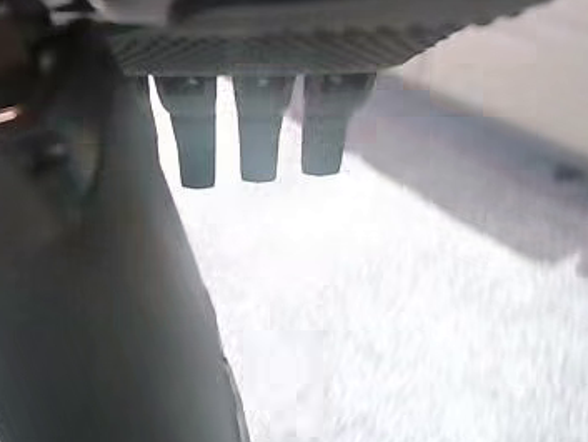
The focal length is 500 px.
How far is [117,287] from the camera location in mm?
71

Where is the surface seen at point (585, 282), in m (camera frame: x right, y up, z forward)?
(0.326, -0.070, 0.632)

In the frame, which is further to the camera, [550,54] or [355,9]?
[550,54]

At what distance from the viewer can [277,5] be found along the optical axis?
6.0 centimetres

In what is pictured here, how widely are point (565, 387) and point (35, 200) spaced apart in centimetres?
58.9

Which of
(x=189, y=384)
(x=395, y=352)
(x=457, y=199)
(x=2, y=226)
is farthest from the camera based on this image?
(x=457, y=199)

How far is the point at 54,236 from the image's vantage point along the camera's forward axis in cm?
6.3

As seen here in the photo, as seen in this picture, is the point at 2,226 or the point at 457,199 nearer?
the point at 2,226

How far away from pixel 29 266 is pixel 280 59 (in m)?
0.05

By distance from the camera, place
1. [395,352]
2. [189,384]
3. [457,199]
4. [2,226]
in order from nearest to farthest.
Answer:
1. [2,226]
2. [189,384]
3. [395,352]
4. [457,199]

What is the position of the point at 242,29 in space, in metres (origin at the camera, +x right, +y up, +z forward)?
(-0.007, 0.025, 0.065)

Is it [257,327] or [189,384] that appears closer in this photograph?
[189,384]

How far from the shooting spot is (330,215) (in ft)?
2.42

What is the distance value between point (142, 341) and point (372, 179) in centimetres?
72.7

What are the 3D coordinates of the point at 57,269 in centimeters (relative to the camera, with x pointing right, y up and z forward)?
(-3.2, -0.7, 6.4)

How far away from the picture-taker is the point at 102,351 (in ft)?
0.23

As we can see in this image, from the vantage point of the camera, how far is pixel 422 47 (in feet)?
0.25

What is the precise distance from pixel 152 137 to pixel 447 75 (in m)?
0.68

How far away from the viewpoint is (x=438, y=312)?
0.61 m

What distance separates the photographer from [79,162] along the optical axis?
6.0cm

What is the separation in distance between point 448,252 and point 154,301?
638mm

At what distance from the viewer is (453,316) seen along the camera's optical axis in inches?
24.02

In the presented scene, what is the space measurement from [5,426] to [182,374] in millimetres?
28
